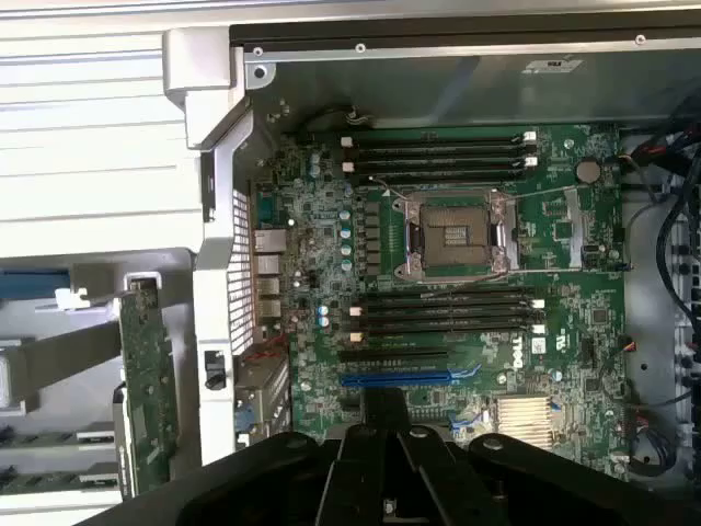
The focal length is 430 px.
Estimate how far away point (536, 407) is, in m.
0.356
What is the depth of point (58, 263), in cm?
38.1
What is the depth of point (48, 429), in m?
0.375
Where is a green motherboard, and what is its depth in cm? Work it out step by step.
Position in the image: (509, 361)
Opposite edges: (280, 308), (624, 300)
Apparent size = √((624 − 280)² + (308 − 300)²) = 344 px
Real size ≈ 28.9 cm
Distance = focal length × real size / apparent size = 430 × 28.9 / 344 = 36.1 cm
